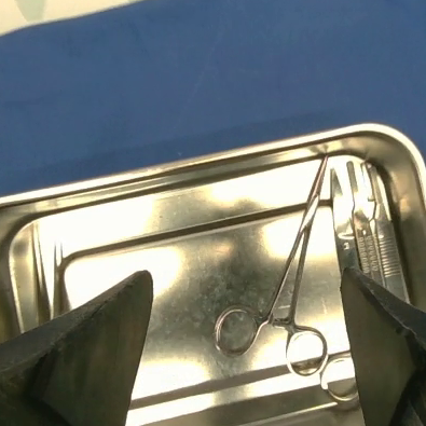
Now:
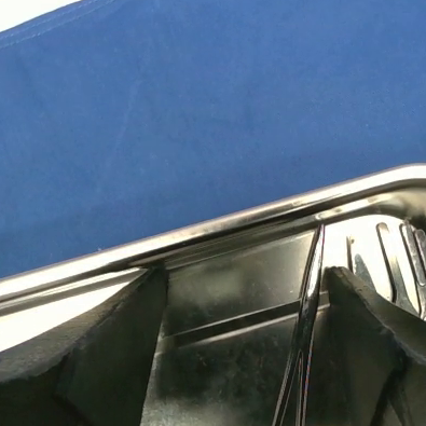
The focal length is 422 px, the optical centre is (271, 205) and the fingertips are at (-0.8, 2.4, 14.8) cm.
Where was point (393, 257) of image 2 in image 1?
[355, 183]
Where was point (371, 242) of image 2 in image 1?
[343, 172]
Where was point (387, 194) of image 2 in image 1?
[355, 141]
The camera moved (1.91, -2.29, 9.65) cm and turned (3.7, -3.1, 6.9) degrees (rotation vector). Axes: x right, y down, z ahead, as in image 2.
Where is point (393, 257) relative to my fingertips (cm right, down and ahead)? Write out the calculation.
Match in image 1: (355, 183)
Lens distortion: small
Corrected for the turn = (355, 183) rotated by (-3.7, 3.1, -6.9) degrees = (377, 199)
Shift in y = 199 - 257 = -58 px
Pixels from centre = 199 - 205 = -6 px
Depth = (focal length × move down - pixels from centre × move ahead) / shift = (422 × (-2.29) - (-6) × 9.65) / (-58) = (-966.38 - (-57.9)) / (-58) = -908.48 / (-58) = 15.7 cm
Right of the camera = (x - centre x) × depth / focal length = (393 - 271) × 15.7 / 422 = 4.5 cm
Down from the camera = (y - centre y) × depth / focal length = (257 - 205) × 15.7 / 422 = 1.9 cm
Offset = (right, down, depth) - fingertips = (4.5, 1.9, 15.7) - (-0.8, 2.4, 14.8) = (5.3, -0.5, 0.9) cm
If I closed now, would that point be between the fingertips? no
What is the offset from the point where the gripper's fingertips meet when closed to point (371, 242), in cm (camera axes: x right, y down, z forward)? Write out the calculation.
Match in image 1: (343, 172)
Lens distortion: small
Corrected for the turn = (343, 172) rotated by (-3.7, 3.1, -6.9) degrees = (363, 189)
Shift in y = 189 - 242 = -53 px
Pixels from centre = 189 - 205 = -16 px
Depth = (focal length × move down - pixels from centre × move ahead) / shift = (422 × (-2.29) - (-16) × 9.65) / (-53) = (-966.38 - (-154.4)) / (-53) = -811.98 / (-53) = 15.3 cm
Right of the camera = (x - centre x) × depth / focal length = (371 - 271) × 15.3 / 422 = 3.6 cm
Down from the camera = (y - centre y) × depth / focal length = (242 - 205) × 15.3 / 422 = 1.3 cm
Offset = (right, down, depth) - fingertips = (3.6, 1.3, 15.3) - (-0.8, 2.4, 14.8) = (4.4, -1.1, 0.5) cm
If I closed now, would that point be between the fingertips? maybe
